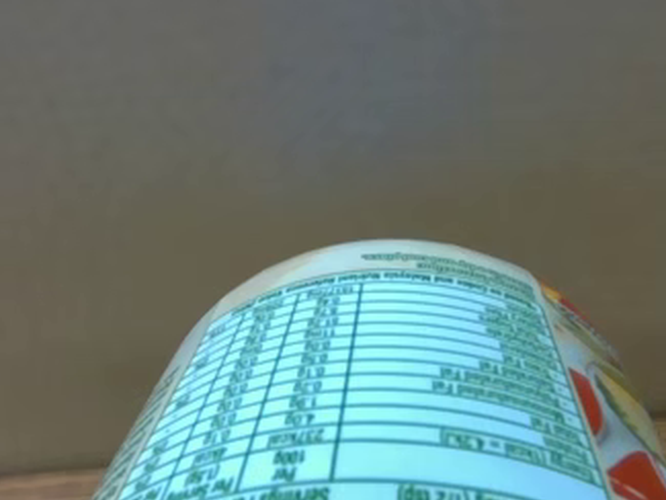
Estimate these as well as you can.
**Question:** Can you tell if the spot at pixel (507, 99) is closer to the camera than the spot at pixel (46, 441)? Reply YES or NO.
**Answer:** YES

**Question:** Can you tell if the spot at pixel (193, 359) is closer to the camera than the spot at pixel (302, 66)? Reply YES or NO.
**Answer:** YES

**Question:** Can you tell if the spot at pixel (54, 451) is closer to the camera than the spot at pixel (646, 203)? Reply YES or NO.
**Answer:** NO

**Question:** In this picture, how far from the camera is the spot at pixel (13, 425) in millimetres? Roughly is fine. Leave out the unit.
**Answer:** 321

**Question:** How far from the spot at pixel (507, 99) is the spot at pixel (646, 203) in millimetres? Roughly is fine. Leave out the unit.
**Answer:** 67

